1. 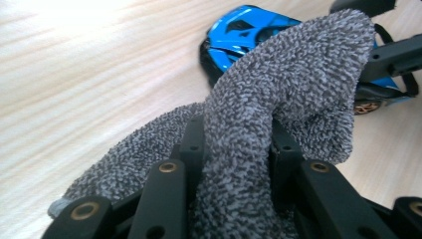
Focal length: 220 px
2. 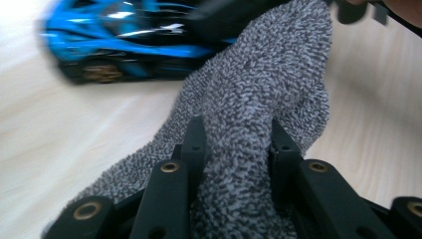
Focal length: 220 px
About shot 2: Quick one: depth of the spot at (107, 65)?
approx. 0.126 m
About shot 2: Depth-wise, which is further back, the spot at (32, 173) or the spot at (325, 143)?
the spot at (325, 143)
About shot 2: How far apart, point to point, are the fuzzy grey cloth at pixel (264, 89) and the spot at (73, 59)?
approx. 0.108 m
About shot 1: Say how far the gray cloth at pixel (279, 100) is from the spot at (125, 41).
approx. 0.110 m
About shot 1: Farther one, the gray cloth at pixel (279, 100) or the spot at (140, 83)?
the spot at (140, 83)
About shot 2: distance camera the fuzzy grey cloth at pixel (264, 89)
approx. 0.070 m
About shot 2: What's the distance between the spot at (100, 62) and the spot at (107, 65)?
approx. 0.004 m
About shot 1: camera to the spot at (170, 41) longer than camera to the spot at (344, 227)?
yes
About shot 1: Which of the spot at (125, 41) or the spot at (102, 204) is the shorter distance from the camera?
the spot at (102, 204)
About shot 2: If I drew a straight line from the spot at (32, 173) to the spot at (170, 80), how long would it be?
approx. 0.094 m
